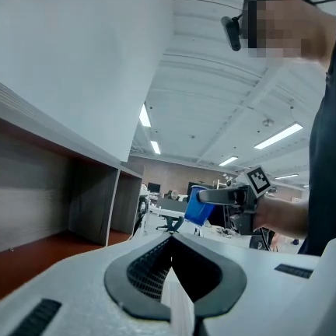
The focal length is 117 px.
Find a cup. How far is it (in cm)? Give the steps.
Position in the image: (198, 209)
Edge pixels: (187, 202), (213, 209)
Span in pixels = sqrt((213 - 187)^2 + (209 - 202)^2) = 27 px
Real span ≈ 5.8 cm
Depth = focal length * real span / span in pixels = 117 * 5.8 / 27 = 25.1 cm
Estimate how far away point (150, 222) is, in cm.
336.4
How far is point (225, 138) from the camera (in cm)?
306.4
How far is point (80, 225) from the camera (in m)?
0.263
